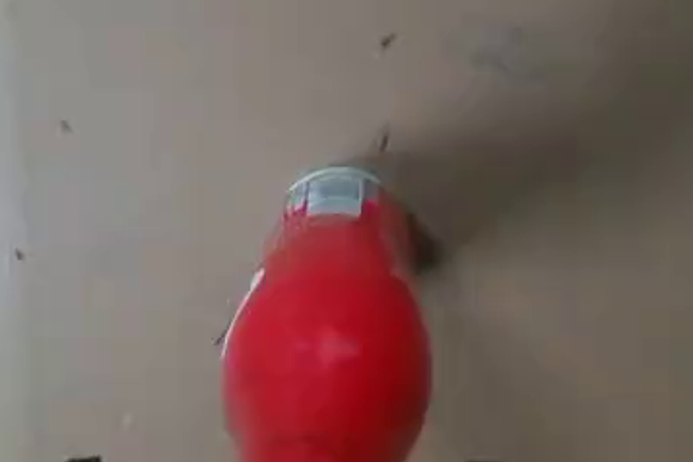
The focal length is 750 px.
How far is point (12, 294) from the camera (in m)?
0.299
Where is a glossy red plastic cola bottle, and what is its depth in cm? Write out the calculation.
Location: (325, 360)
Endpoints: (227, 421), (420, 426)
Apparent span = √((420 - 227)² + (426 - 421)²) = 193 px
Real span ≈ 4.1 cm
Depth = focal length · real span / apparent span = 750 · 4.1 / 193 = 15.9 cm
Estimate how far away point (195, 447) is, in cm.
31.6
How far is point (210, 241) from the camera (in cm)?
28.9
